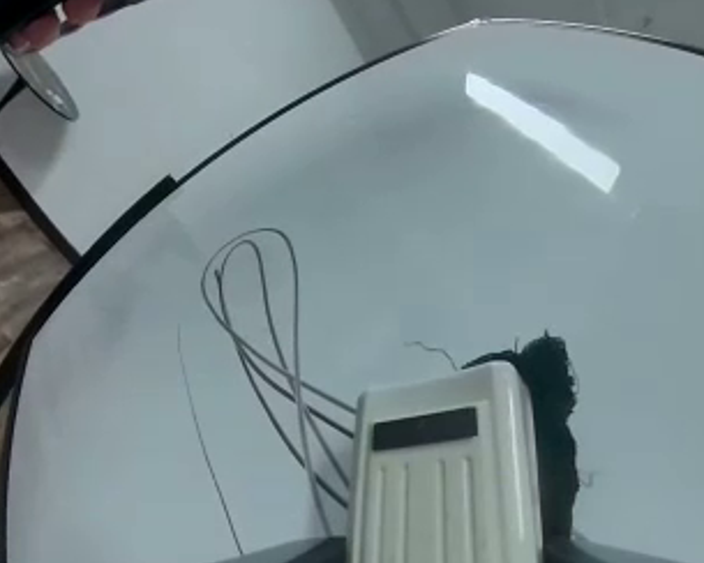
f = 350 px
Please report the distance between the lens and the surface at (222, 529). (in centimeters) Round it. 13
Please report the distance between the lens and the eraser at (432, 504). (in centimeters) Round it. 8
Please report the distance between the lens and the surface at (310, 515). (in centimeters) Round it. 12
Please report the distance between the lens and the surface at (321, 169). (in centimeters) Round it. 32
Please report the distance between the lens and the surface at (402, 137). (in centimeters) Round it. 30
